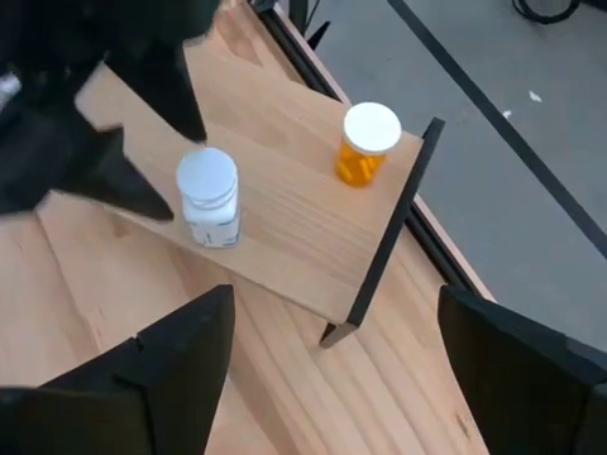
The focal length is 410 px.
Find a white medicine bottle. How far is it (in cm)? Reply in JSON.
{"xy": [206, 169], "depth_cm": 27.0}
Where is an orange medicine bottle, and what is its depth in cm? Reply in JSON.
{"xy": [372, 125], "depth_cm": 31.5}
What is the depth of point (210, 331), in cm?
8.4
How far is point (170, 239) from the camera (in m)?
0.338
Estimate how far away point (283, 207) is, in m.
0.357
